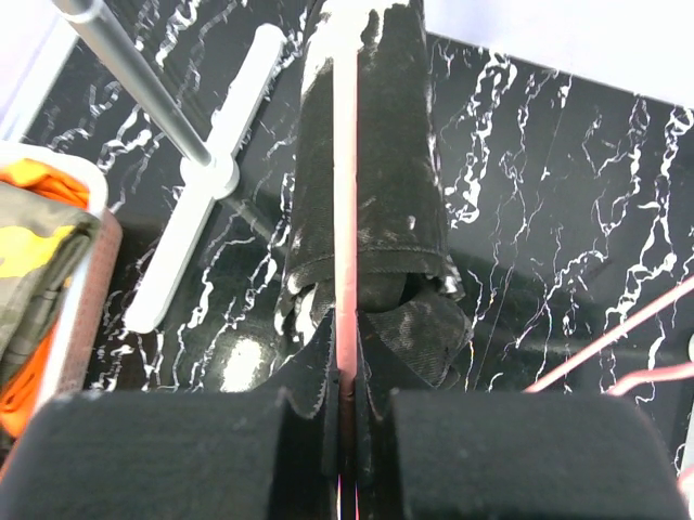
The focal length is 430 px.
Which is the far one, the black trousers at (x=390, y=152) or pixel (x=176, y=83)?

Pixel (x=176, y=83)

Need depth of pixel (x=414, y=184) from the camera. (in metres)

0.18 metres

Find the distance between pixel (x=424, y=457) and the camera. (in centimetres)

3 centimetres

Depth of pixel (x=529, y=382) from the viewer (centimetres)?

43 centimetres

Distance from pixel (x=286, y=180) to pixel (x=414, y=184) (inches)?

13 inches

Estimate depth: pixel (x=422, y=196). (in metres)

0.18 metres

